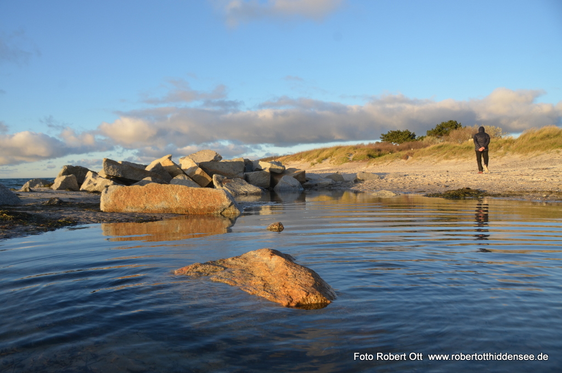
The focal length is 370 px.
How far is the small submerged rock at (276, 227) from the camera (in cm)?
621.7
